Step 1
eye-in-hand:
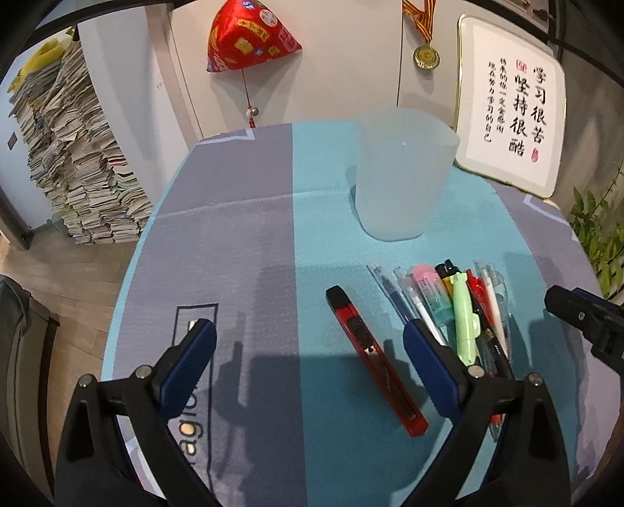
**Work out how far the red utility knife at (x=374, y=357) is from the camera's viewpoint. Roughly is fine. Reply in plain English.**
About 14 cm from the camera.

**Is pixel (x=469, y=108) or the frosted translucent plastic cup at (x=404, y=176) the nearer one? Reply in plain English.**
The frosted translucent plastic cup at (x=404, y=176) is the nearer one.

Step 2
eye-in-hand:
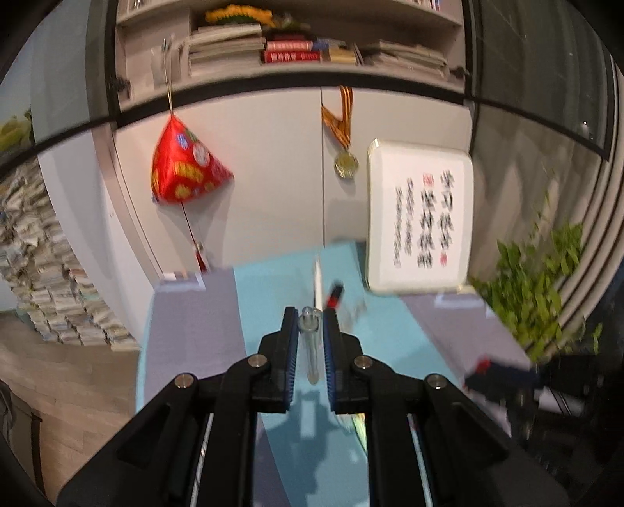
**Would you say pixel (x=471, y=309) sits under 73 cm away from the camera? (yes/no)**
yes

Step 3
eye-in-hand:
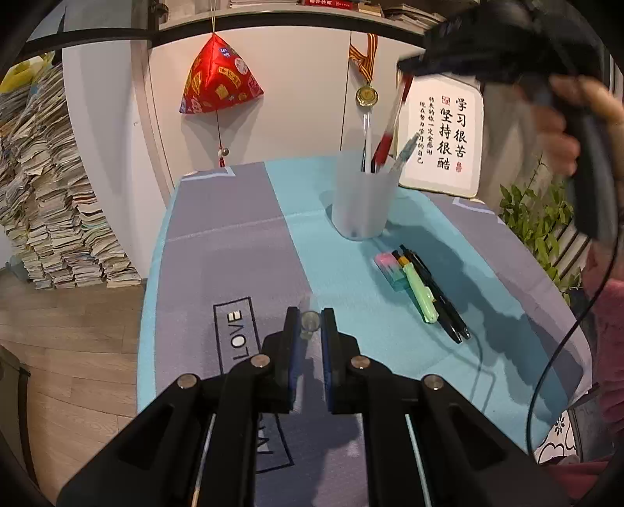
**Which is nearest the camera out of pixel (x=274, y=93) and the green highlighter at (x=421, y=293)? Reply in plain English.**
The nearer one is the green highlighter at (x=421, y=293).

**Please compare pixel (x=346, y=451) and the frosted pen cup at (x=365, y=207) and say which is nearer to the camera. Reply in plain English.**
Pixel (x=346, y=451) is closest.

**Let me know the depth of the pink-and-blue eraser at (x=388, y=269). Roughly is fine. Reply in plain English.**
25 cm from the camera.

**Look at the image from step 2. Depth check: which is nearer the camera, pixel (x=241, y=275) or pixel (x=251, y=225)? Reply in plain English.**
That would be pixel (x=241, y=275).

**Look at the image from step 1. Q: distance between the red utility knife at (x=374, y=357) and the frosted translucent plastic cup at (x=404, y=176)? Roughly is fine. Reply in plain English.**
Best guess: 12 cm.

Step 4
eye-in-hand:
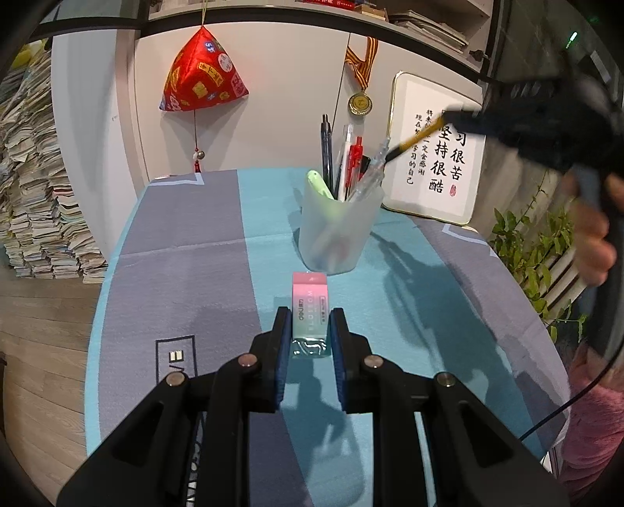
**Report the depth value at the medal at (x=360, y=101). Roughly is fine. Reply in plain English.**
The medal at (x=360, y=101) sits about 52 cm away.

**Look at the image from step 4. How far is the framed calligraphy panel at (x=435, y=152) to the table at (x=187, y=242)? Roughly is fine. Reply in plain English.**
Looks like 39 cm.

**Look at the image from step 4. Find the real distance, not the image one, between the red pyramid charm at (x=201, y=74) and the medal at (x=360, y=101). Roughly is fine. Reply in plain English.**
Somewhere around 40 cm.

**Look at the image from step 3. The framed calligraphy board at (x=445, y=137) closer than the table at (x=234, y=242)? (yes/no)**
no

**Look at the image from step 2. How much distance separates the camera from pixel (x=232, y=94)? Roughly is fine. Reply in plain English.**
43 cm.

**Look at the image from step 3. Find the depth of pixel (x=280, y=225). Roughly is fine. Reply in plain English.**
31 cm, roughly.

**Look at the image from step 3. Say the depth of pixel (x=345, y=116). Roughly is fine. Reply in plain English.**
The depth is 60 cm.

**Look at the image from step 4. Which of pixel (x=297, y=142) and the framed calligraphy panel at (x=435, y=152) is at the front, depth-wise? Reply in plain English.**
I'd say the framed calligraphy panel at (x=435, y=152).

